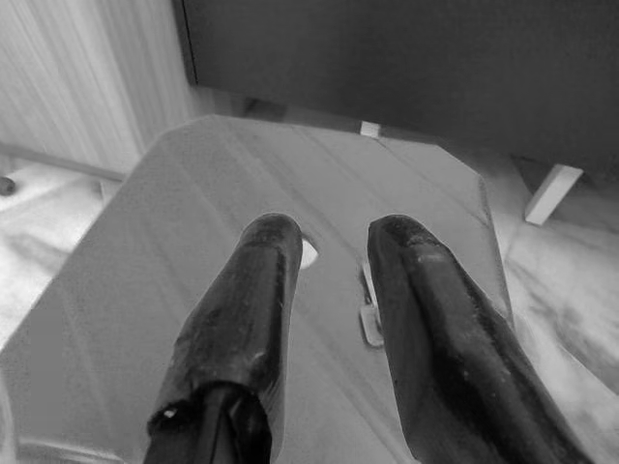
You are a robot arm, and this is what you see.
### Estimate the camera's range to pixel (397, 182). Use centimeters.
27.9cm

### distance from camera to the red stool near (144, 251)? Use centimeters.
23.1cm

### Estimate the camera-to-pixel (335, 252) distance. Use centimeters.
23.6cm

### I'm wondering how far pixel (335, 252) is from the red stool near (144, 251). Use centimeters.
11.3cm

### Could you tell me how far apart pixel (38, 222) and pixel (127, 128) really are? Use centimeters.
32.5cm

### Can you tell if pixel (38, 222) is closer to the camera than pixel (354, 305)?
No

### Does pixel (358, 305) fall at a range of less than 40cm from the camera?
Yes

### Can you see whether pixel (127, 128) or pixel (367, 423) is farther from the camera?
Pixel (127, 128)

